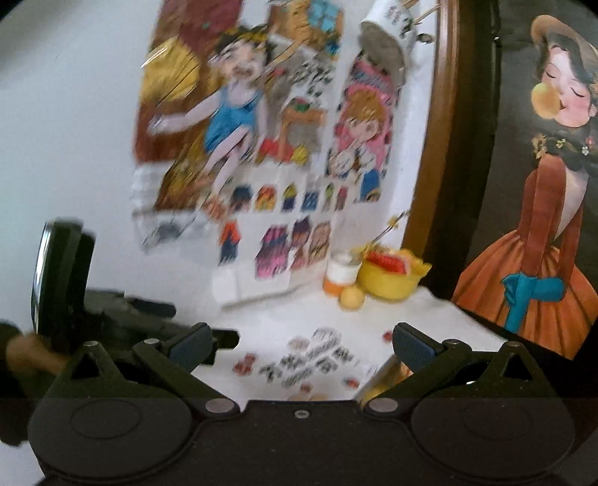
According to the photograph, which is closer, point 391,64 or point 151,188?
point 151,188

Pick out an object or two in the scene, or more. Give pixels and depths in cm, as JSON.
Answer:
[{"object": "hanging cup", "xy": [389, 34], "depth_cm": 47.3}]

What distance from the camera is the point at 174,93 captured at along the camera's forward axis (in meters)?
0.32

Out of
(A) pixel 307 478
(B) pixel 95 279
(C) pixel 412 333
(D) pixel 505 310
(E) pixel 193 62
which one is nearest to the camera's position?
(A) pixel 307 478

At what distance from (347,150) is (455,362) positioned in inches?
24.20

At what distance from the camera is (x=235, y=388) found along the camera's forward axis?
384 millimetres

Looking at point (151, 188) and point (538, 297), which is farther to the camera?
point (538, 297)

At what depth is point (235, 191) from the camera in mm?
461

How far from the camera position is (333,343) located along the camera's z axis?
1.742 feet

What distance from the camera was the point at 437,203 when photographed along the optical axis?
2.478ft

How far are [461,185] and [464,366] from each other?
38.81 inches

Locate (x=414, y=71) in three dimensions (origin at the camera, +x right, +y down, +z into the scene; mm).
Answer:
(353, -582, 679)

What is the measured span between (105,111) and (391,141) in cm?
70.7

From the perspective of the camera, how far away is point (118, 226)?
1.125ft

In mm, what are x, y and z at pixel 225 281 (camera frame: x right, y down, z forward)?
(-142, 44, 513)

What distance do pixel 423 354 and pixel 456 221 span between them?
96.7 centimetres

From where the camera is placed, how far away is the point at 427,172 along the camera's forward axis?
741 millimetres

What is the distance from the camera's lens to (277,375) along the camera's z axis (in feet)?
1.41
